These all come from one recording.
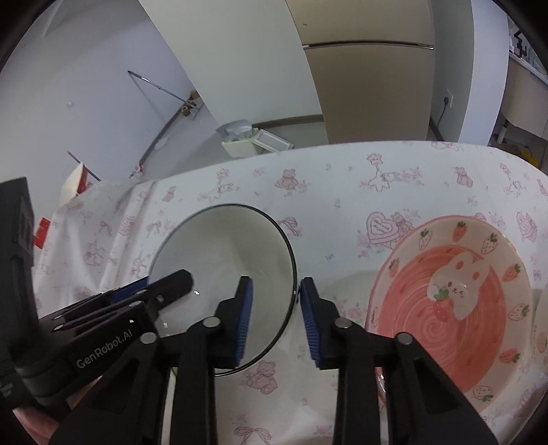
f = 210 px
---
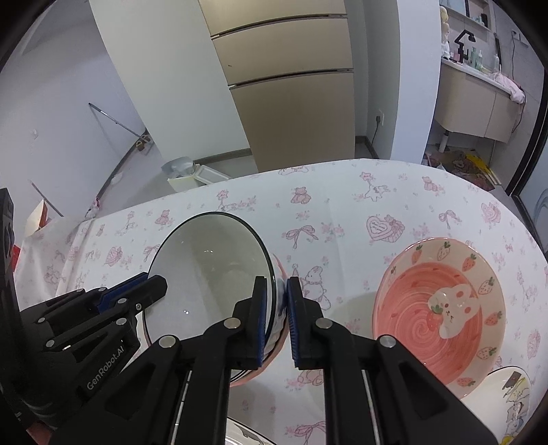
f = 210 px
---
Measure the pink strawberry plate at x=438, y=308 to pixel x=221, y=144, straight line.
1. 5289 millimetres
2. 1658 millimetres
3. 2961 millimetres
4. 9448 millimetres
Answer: 2
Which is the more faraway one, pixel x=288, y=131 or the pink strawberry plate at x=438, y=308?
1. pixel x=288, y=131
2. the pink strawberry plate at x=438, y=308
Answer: 1
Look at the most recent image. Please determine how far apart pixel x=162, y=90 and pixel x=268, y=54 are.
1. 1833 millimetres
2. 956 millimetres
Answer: 2
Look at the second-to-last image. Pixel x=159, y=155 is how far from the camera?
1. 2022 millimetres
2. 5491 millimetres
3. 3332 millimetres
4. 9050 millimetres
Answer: 1
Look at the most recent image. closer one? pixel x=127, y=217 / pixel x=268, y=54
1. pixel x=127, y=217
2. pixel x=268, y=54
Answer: 1
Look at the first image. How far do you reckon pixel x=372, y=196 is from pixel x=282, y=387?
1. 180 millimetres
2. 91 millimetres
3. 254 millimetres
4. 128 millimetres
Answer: 1
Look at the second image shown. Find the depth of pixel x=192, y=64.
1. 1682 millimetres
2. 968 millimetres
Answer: 2
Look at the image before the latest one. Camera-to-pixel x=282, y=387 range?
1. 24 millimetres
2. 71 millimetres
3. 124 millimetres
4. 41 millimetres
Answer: 3
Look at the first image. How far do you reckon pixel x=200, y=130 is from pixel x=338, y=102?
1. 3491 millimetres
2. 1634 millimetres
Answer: 2
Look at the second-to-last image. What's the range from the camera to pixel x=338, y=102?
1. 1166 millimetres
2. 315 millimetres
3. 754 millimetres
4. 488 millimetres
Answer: 3
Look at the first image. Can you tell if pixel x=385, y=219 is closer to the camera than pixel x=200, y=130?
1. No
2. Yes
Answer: 2
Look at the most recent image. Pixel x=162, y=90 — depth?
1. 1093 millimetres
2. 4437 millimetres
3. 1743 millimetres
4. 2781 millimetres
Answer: 1
